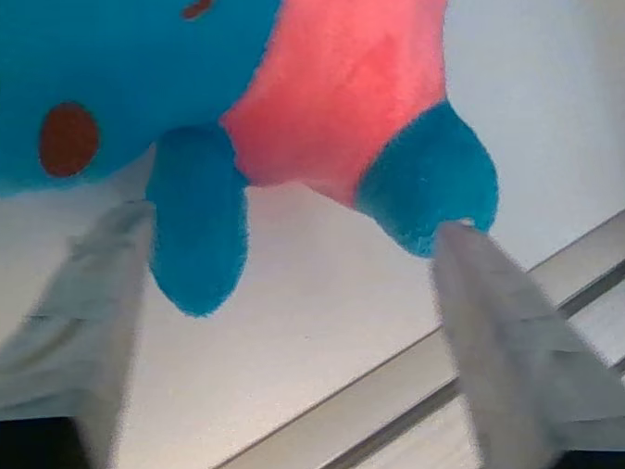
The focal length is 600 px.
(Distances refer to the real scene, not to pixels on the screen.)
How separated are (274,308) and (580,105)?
16.4 cm

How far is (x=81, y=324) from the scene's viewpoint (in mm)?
90

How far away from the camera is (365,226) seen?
22.4 cm

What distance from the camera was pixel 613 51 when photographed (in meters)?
0.281

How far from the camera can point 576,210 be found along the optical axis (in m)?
0.274

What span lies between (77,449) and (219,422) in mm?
128

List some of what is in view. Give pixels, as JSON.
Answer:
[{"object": "toy", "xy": [90, 50]}]

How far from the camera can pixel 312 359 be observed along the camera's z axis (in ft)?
0.702

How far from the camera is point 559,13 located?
26.8 cm

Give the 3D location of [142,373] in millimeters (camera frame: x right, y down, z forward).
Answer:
(-54, 44, 184)

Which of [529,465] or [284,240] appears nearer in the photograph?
[529,465]

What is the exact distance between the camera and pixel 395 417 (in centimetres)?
23.1

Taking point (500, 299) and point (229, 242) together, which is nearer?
point (500, 299)

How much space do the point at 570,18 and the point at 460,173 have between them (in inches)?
6.44

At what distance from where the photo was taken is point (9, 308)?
16.6cm

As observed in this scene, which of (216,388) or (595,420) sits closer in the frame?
(595,420)

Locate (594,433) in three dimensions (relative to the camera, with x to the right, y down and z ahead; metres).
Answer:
(0.036, 0.026, 0.082)

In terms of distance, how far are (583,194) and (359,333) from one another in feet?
0.407
